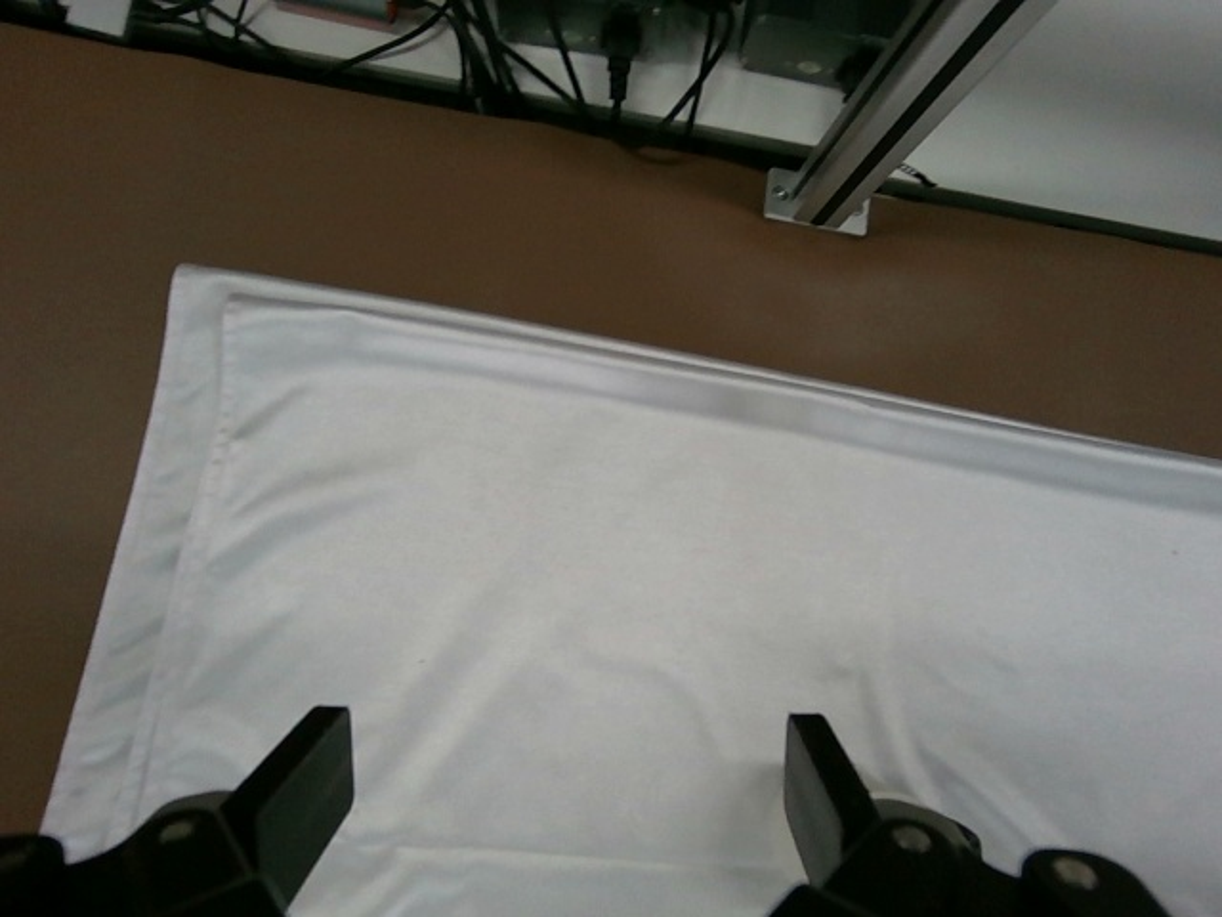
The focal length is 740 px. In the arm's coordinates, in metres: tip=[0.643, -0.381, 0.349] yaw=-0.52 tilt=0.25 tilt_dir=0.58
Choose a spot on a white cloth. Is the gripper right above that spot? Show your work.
White cloth: at (569, 562)
Spot straight below the gripper: (546, 626)
Gap right in the image: about 0.017 m
Gap up in the image: about 0.043 m
Image right, in the arm's axes = (cos(yaw), sin(yaw)) = (cos(-0.52), sin(-0.52)) = (0.868, -0.497)
Image up, in the arm's axes = (-sin(yaw), cos(yaw)) = (0.497, 0.868)
Move = gap right * image right + gap up * image up = 0.017 * (0.868, -0.497) + 0.043 * (0.497, 0.868) = (0.036, 0.029) m
Goal = tip + move = (0.643, -0.381) + (0.036, 0.029) = (0.679, -0.352) m
Length of the move = sqrt(0.036^2 + 0.029^2) = 0.046 m
Lined up (within 0.02 m)? 0.046 >= 0.02, so no
